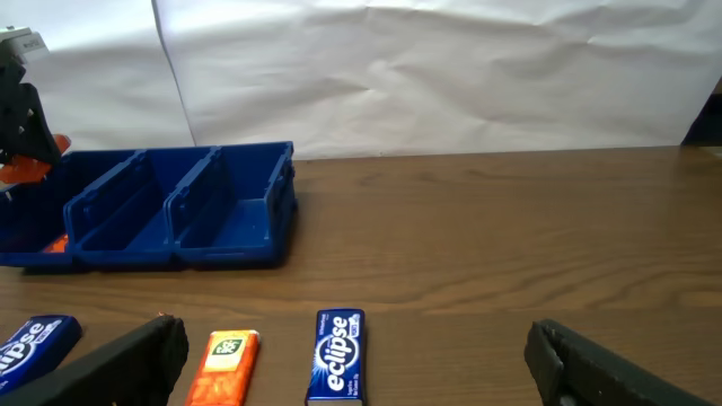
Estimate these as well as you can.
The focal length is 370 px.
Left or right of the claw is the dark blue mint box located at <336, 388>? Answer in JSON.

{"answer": "left"}

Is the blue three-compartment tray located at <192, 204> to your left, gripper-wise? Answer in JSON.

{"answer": true}

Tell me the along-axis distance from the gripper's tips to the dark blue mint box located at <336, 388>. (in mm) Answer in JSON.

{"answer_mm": 83}

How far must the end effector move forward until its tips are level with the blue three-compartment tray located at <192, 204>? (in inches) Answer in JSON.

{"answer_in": 10.5}

